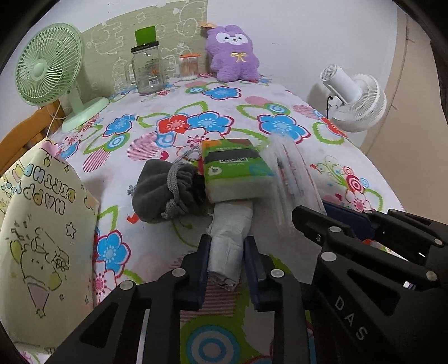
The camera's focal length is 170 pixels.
Query: What's the camera depth reading for the green tissue pack?
[A] 65mm [B] 256mm [C] 508mm [D] 129mm
Result: D
Query: If you measured from the camera, would the grey pouch or the floral cloth be closer?
[A] the floral cloth [B] the grey pouch
Result: B
Query: Range to the grey-white paper roll?
[A] 610mm [B] 347mm [C] 197mm [D] 112mm
Result: D
Query: Judging by the image, how wide do you think the green tissue pack is?
[A] 108mm [B] 52mm [C] 473mm [D] 226mm
Result: B
